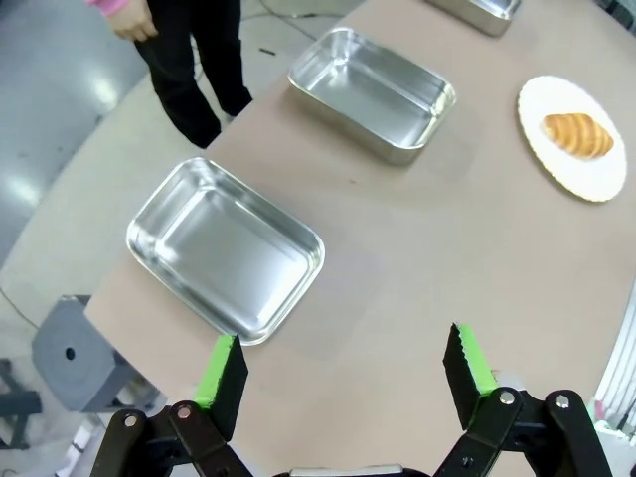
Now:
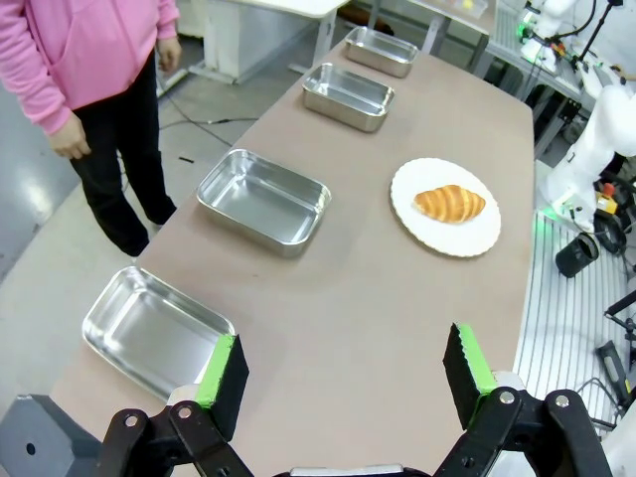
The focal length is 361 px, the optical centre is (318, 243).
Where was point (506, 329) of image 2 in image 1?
[617, 295]
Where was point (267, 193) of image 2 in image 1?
[373, 84]
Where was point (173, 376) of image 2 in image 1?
[237, 296]
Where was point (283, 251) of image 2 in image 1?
[390, 156]
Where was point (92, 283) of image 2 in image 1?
[156, 176]
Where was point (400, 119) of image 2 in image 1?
[525, 30]
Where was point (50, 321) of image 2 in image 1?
[107, 214]
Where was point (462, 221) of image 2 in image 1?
[590, 157]
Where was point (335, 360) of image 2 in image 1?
[438, 300]
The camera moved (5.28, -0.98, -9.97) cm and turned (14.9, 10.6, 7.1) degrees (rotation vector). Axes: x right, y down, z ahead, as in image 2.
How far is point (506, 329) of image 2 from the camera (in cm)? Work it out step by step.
Match in image 1: (617, 295)
Lens distortion: too large to triangulate
Depth by eye ≈ 53.2 cm
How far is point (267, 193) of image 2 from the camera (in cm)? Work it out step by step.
Match in image 1: (373, 84)
Lens distortion: too large to triangulate
Depth by eye ≈ 59.6 cm
